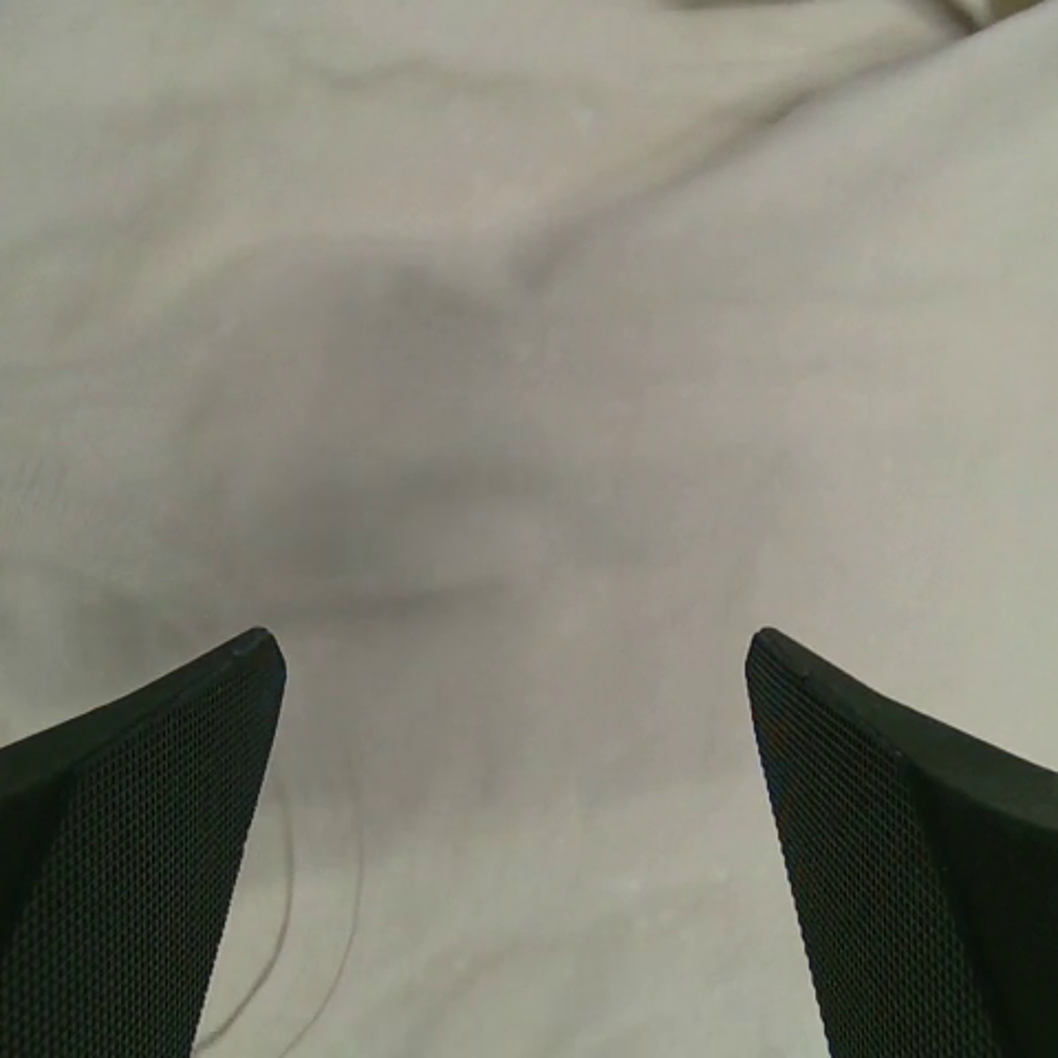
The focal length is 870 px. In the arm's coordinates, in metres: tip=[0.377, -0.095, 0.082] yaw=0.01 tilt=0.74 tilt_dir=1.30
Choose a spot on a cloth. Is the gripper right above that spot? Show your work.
Cloth: at (532, 351)
Spot straight below the gripper: (453, 573)
Error right in the picture: about 0.020 m
Error up in the picture: about 0.054 m
Picture right, in the arm's axes = (cos(yaw), sin(yaw)) = (cos(0.01), sin(0.01)) = (1.000, 0.010)
Picture up, in the arm's axes = (-sin(yaw), cos(yaw)) = (-0.010, 1.000)
Move = error right * picture right + error up * picture up = 0.020 * (1.000, 0.010) + 0.054 * (-0.010, 1.000) = (0.019, 0.054) m
New position = tip + move = (0.377, -0.095) + (0.019, 0.054) = (0.396, -0.041) m
Distance to move = sqrt(0.019^2 + 0.054^2) = 0.057 m
Lined up (within 0.02 m)? 0.057 >= 0.02, so no
